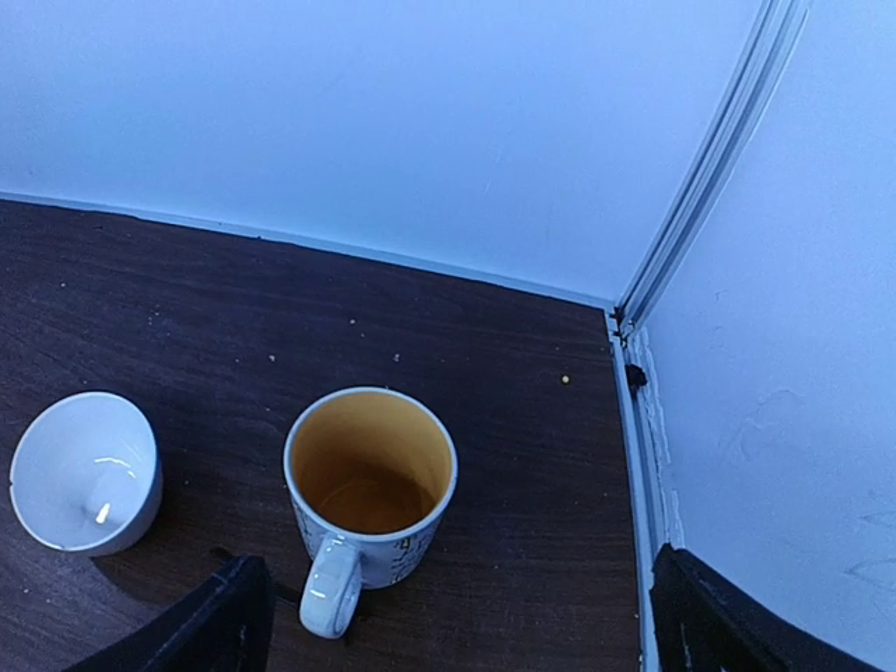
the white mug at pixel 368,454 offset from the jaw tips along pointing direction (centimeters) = 17.4
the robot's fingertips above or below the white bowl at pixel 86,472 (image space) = below
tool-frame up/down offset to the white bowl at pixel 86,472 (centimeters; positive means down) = 11.5
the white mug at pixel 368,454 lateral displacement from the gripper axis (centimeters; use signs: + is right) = -5.7
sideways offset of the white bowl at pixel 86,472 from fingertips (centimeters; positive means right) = -27.6
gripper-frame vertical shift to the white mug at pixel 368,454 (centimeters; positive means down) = 10.1
